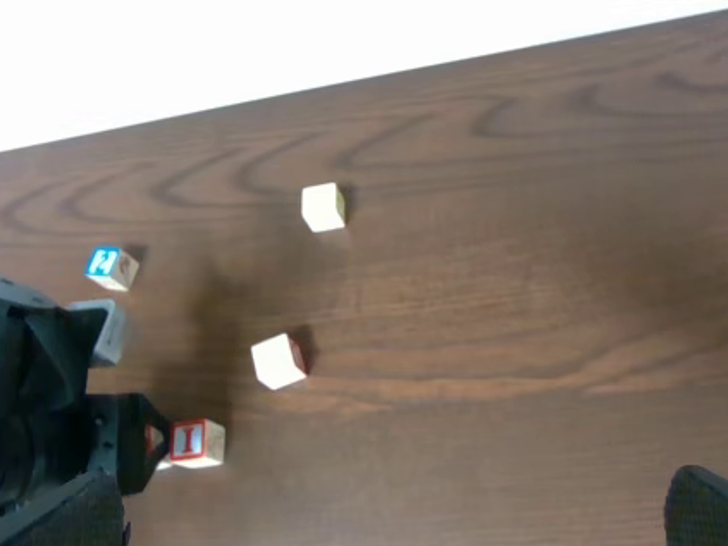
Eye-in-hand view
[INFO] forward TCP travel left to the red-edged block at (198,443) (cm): 26
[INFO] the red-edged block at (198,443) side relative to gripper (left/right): left
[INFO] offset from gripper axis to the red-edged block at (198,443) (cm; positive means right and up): -14, -19
